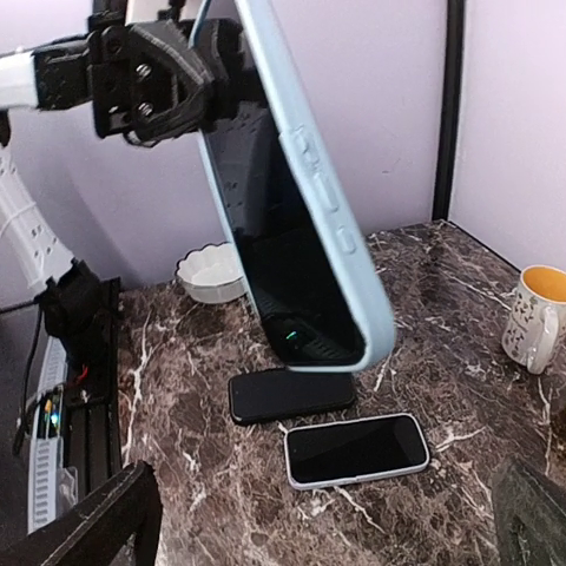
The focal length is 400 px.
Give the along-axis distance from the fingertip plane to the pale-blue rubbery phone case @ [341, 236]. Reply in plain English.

The axial distance from the jaws to the pale-blue rubbery phone case @ [341, 236] is 3.9 centimeters.

